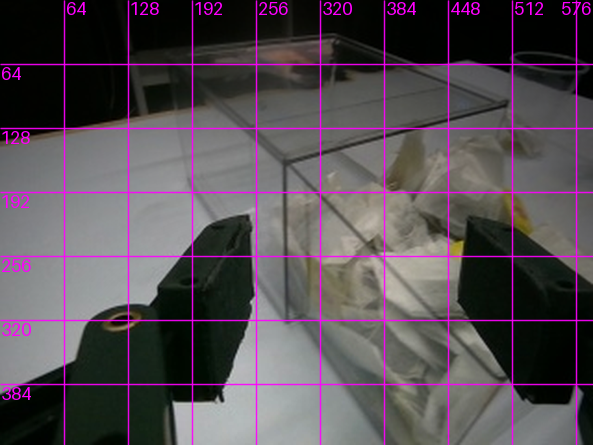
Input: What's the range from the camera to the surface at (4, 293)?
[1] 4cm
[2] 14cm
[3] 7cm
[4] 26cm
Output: [4]
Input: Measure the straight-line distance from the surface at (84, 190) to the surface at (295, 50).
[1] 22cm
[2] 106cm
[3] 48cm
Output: [1]
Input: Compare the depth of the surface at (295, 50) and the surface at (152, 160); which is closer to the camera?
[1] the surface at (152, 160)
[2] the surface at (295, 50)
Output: [2]
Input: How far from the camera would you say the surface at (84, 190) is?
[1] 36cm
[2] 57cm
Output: [1]
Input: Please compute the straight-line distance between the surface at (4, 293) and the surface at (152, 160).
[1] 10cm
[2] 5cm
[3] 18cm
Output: [3]
